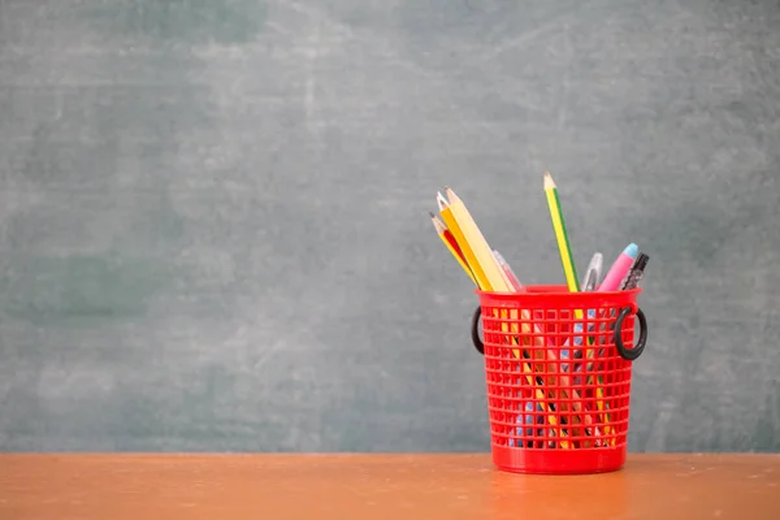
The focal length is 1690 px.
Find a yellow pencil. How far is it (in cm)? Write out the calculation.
Pixel: (570, 268)
Opposite edges: (546, 172), (609, 432)
Span in the image = √((609 - 546)² + (432 - 172)²) = 268 px
Real span ≈ 16.7 cm
Depth = focal length · real span / span in the image = 1690 · 16.7 / 268 = 105.3 cm
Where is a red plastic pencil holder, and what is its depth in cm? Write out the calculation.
Pixel: (558, 377)
Opposite edges: (558, 286), (559, 472)
Span in the image = √((559 - 558)² + (472 - 286)²) = 186 px
Real span ≈ 11.5 cm
Depth = focal length · real span / span in the image = 1690 · 11.5 / 186 = 104.5 cm
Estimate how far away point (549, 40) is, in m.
1.172
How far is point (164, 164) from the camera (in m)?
1.181
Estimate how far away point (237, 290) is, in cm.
117.7
